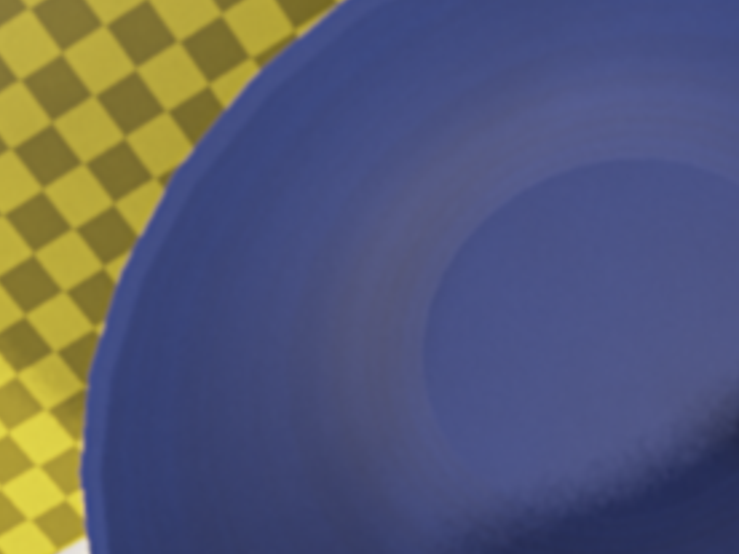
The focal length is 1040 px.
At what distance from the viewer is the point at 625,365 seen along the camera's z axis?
8.17 inches

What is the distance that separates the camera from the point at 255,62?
0.19 m

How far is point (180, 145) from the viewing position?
7.55 inches

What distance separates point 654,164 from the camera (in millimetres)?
191

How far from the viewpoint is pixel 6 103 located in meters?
0.19

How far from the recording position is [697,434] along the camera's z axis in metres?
0.21

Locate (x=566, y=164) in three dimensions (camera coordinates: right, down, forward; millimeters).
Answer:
(36, -21, 190)

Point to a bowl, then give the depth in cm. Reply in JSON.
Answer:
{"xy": [686, 367], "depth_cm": 20.8}

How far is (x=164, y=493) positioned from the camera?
0.568 feet

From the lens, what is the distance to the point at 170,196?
139 mm
